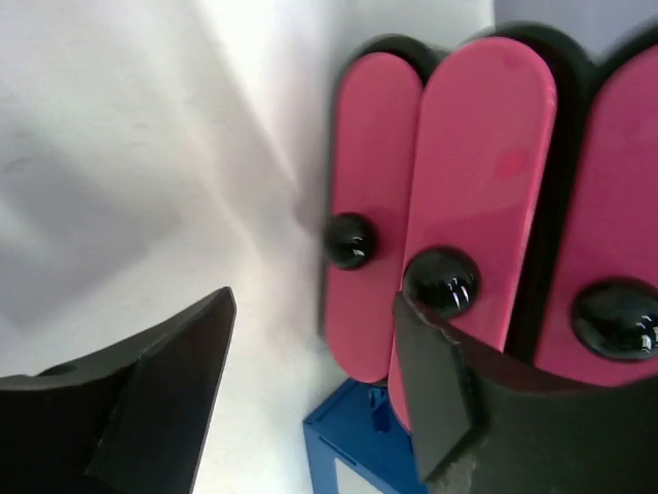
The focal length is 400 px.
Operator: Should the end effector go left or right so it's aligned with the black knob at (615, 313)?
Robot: right
